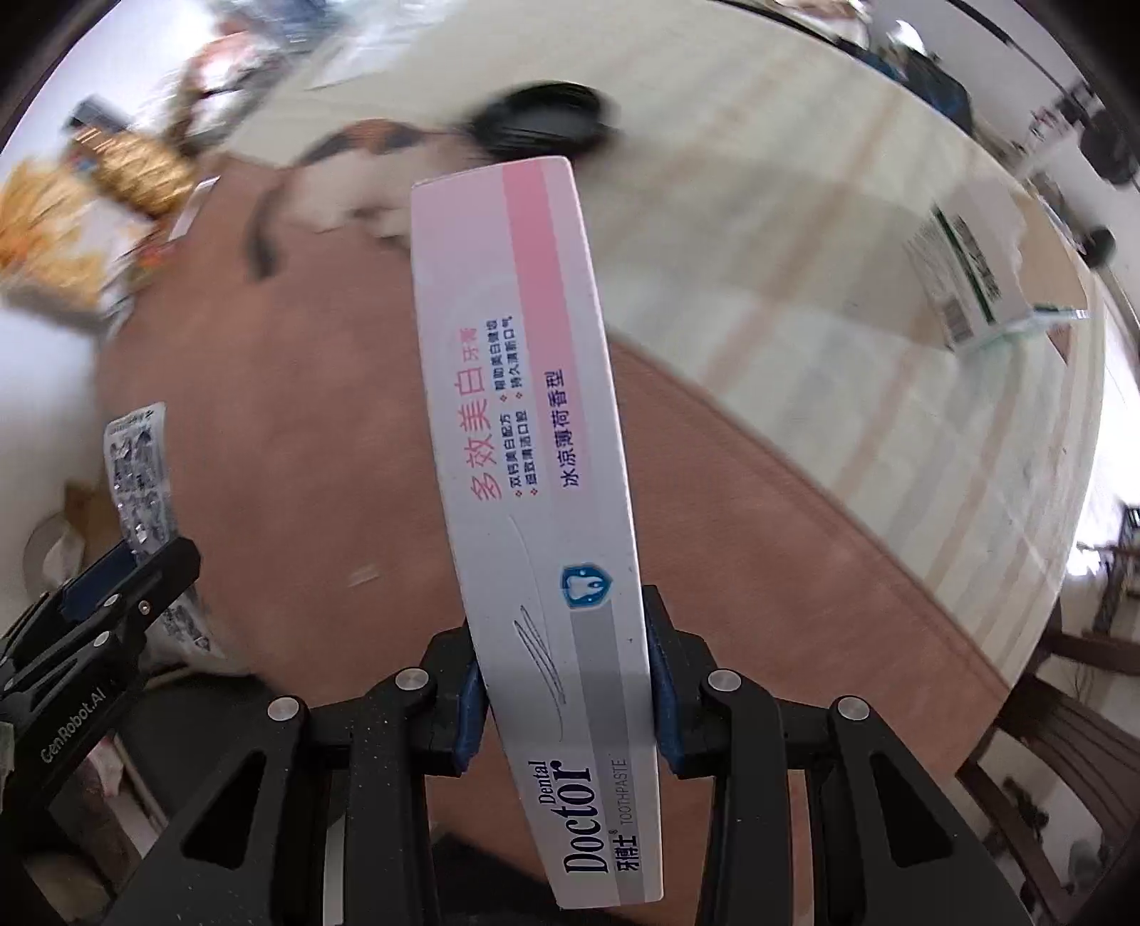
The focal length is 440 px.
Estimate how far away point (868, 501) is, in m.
0.19
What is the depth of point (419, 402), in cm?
21.2
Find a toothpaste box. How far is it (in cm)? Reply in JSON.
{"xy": [512, 335], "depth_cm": 7.7}
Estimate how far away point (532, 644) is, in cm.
8.6
